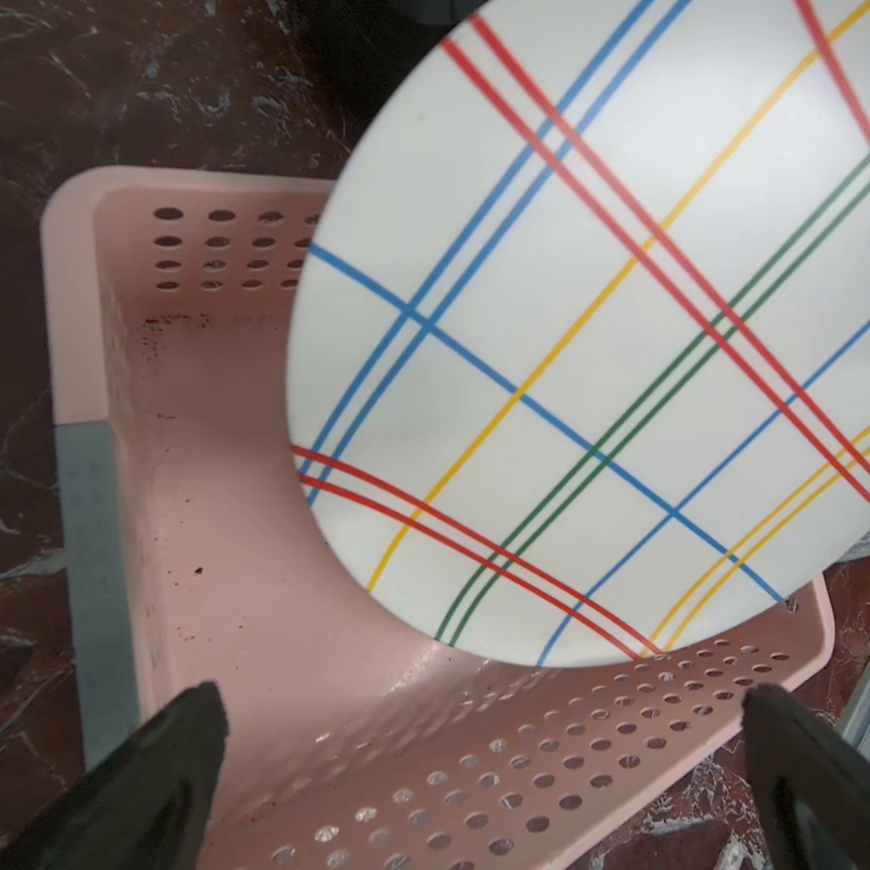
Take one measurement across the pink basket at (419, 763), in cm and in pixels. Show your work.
True size ≈ 21.6 cm
Edge pixels: (51, 361), (620, 822)
Size in pixels = √((620 - 51)² + (822 - 361)²) = 732 px
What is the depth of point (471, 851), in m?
0.178
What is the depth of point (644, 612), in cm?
22.2
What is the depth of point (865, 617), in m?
0.429
